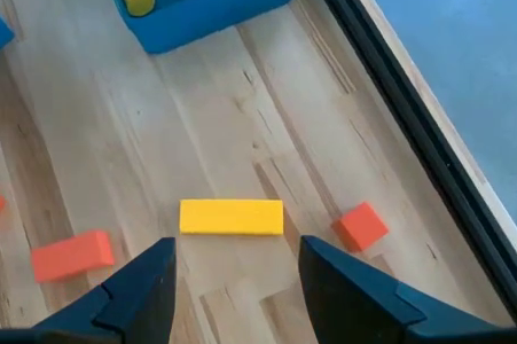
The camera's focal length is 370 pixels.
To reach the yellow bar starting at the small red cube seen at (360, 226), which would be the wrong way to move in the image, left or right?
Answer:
Right.
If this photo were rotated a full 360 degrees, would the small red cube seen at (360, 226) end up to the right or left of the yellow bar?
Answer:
Right.
